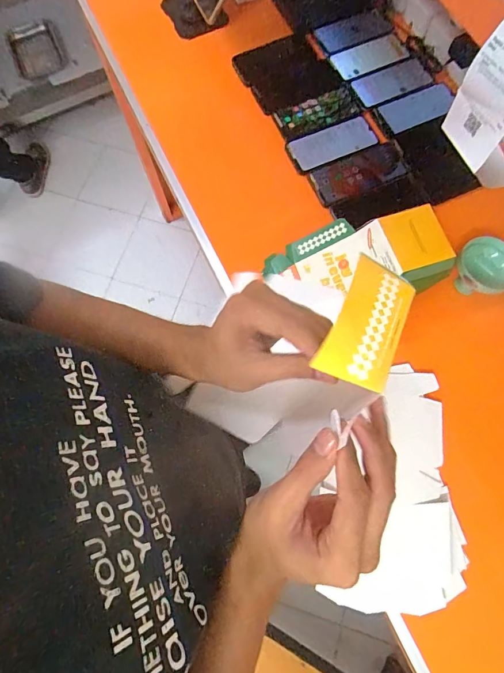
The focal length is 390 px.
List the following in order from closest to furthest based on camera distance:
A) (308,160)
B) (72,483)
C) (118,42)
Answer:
(72,483) → (308,160) → (118,42)

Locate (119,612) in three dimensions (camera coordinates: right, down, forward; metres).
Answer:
(-0.068, 0.141, 0.202)

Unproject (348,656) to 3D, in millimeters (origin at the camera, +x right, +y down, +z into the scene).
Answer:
(320, 1062, 1309)

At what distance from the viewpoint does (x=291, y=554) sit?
0.785 ft

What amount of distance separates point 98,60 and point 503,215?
1806mm

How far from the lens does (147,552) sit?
0.782ft

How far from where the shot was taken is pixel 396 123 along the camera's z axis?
2.585 feet

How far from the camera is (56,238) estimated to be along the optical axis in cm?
184.8

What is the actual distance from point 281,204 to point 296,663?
1.298 m

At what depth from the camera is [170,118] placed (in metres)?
1.200

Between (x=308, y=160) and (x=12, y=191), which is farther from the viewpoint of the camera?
(x=12, y=191)

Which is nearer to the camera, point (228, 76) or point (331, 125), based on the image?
point (331, 125)

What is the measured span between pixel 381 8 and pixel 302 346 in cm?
92.1

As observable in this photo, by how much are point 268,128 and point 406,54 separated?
50.0cm

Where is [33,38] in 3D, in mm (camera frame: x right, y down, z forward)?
(-991, -1347, 1783)

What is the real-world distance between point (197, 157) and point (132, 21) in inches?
15.26

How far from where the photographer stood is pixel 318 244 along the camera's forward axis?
633mm

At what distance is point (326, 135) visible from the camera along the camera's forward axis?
74.3 centimetres

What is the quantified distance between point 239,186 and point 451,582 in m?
1.232

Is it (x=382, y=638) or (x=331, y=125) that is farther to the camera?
(x=382, y=638)

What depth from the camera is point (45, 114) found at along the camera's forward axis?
66.91 inches

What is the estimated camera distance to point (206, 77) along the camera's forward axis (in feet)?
3.529

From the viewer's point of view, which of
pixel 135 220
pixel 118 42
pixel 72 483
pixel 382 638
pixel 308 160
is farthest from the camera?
pixel 135 220
